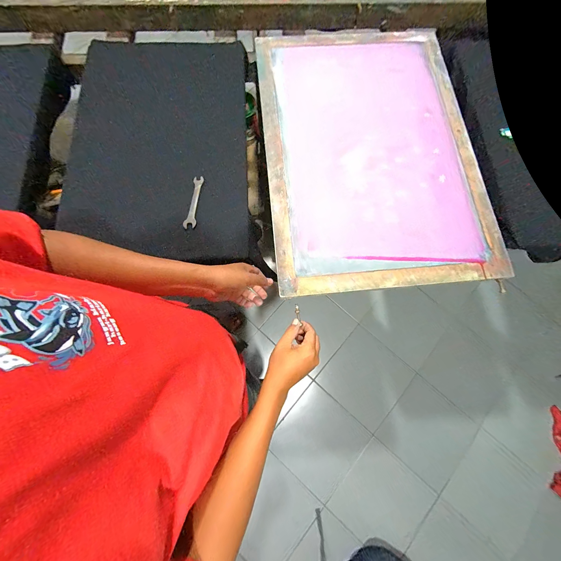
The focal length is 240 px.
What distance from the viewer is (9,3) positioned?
619 millimetres

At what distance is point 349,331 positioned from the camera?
4.610 ft

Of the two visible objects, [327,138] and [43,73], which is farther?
[43,73]

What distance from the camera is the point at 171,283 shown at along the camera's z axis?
37.8cm

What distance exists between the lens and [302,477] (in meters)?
1.29

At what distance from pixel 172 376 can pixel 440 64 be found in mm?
879

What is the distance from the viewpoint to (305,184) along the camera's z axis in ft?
1.72

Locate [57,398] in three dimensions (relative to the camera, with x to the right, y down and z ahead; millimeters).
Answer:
(-149, 79, 164)

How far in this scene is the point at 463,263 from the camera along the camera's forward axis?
1.601ft

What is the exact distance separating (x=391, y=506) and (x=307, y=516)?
1.499 feet

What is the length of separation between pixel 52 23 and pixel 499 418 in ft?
8.64

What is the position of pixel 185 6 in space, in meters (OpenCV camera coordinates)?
(-0.245, -0.704, 0.629)

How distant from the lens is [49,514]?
138 mm

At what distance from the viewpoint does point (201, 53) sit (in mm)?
680

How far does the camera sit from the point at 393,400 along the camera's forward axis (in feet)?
4.44

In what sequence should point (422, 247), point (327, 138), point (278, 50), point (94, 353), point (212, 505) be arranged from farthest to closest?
1. point (278, 50)
2. point (327, 138)
3. point (422, 247)
4. point (212, 505)
5. point (94, 353)

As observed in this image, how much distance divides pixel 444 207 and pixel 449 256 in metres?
0.11

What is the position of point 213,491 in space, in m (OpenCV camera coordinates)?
(-0.091, 0.284, 0.330)

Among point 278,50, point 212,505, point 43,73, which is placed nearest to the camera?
point 212,505

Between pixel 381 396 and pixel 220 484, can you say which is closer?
pixel 220 484

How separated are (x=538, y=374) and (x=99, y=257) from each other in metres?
2.34

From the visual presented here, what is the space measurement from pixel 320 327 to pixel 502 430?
1.26 metres

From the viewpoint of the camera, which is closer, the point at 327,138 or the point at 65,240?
the point at 65,240
